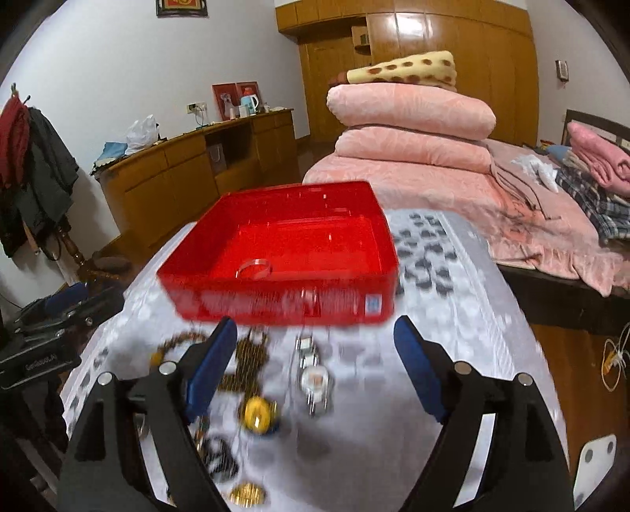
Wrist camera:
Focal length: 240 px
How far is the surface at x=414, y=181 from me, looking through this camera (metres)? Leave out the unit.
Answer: 0.700
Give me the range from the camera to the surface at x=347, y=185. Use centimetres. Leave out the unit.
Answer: 37.2
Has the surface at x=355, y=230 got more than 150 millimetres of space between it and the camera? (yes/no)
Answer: yes
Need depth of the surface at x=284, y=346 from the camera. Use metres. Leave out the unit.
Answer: 0.220
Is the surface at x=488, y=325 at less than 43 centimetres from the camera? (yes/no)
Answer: yes
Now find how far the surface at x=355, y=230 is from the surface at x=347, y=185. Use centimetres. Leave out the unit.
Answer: 7.3
